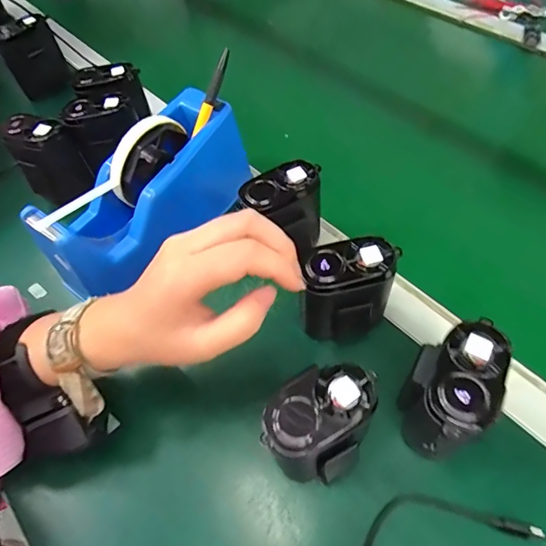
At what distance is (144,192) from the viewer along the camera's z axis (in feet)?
1.151

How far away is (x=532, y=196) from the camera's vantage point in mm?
1072

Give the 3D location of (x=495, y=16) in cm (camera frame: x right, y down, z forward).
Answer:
(32.7, -37.7, 62.5)

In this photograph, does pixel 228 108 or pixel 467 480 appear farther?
pixel 228 108

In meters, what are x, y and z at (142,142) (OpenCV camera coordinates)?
(-0.104, -0.104, 0.339)

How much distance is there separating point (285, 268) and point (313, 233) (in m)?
0.155

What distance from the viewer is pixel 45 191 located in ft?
1.430

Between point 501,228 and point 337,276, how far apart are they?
3.259 ft

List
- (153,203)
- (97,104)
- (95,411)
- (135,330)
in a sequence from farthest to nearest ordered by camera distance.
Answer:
1. (97,104)
2. (153,203)
3. (95,411)
4. (135,330)

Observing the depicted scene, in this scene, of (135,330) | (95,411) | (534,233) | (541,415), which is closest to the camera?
(135,330)

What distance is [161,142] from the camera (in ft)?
1.226

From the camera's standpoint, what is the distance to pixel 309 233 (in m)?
0.363

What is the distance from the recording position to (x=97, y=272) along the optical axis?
35.2cm

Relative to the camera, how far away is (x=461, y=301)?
1.164m

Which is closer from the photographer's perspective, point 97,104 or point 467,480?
point 467,480

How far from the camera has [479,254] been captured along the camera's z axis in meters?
1.137

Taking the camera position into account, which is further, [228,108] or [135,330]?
[228,108]

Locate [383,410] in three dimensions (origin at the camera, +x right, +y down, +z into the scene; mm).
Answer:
(84, 106, 326)

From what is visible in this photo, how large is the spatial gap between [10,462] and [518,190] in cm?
119.3

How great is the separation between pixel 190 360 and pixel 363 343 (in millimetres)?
163

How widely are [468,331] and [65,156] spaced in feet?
1.277

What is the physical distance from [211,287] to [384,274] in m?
0.128

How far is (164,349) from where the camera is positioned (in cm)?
23.6
